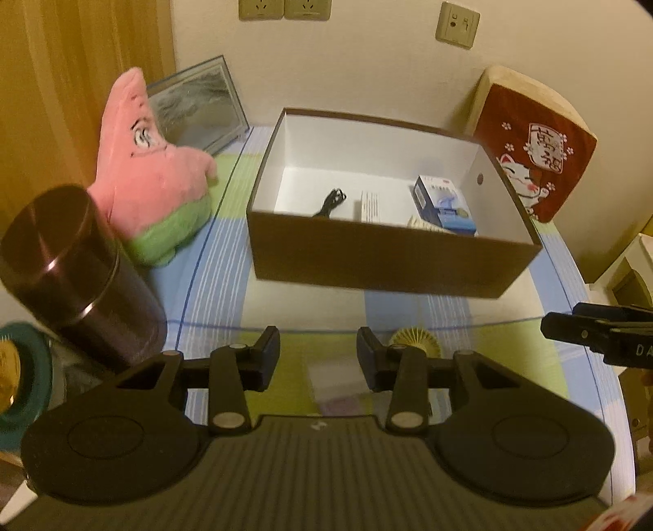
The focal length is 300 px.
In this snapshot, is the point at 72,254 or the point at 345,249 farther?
the point at 345,249

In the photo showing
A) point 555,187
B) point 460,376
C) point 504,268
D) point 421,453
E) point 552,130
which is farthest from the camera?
point 555,187

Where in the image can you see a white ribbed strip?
(420, 224)

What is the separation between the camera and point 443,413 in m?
0.277

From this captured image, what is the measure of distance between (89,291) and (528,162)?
640mm

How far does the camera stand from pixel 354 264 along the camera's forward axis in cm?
33.5

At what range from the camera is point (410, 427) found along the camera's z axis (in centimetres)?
5.7

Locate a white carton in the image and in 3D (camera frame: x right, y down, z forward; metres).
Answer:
(370, 206), at (0.073, -0.073, 0.416)

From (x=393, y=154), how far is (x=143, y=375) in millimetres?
492

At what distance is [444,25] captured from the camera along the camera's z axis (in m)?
0.424

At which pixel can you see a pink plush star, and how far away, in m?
[151, 176], 0.292 m

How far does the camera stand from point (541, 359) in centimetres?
32.1

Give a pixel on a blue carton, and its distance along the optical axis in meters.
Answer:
[443, 204], 0.428 meters

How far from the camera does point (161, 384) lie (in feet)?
0.229

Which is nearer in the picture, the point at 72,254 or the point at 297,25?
the point at 72,254

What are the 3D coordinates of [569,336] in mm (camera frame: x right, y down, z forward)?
(165, 50, 144)

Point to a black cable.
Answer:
(333, 200)

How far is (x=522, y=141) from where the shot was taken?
41.5 cm

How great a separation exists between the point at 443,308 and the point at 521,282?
0.541 ft

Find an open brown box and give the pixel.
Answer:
(388, 266)

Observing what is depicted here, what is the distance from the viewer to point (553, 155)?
0.395 meters

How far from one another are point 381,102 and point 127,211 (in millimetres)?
531

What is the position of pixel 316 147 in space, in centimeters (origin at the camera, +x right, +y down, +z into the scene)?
(-0.3, -18.5, 48.3)
